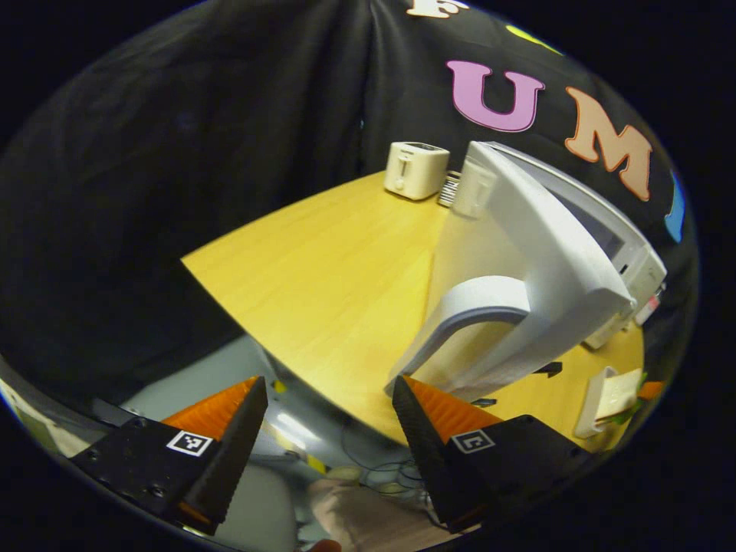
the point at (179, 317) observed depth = 60.8 cm
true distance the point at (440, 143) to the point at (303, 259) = 69.8 cm
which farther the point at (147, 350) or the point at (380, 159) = the point at (380, 159)
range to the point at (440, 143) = 71.5 cm
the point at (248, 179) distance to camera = 55.9 cm
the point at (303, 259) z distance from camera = 38.4 cm
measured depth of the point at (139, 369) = 54.2 cm
